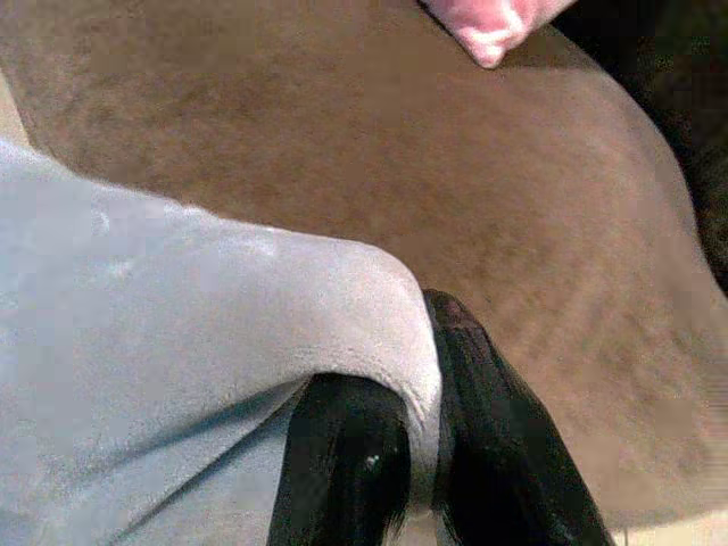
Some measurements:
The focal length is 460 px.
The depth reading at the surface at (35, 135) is 24.6 cm.
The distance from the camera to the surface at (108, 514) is 8.6 cm.
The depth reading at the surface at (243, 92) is 25.5 cm.
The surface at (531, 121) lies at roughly 32.9 cm from the camera.
